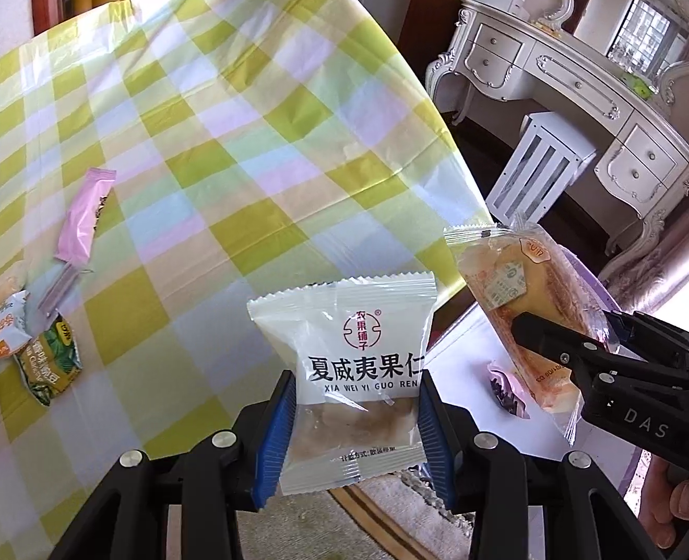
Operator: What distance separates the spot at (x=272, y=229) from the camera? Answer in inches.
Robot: 9.2in
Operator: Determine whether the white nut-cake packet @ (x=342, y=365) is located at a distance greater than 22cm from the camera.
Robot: Nope
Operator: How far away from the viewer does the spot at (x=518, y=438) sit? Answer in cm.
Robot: 29.4cm
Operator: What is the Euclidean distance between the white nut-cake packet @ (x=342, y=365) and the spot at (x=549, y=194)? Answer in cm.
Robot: 117.6cm
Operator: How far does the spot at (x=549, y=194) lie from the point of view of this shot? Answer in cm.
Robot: 95.7cm
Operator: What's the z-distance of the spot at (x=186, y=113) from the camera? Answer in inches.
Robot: 11.7in
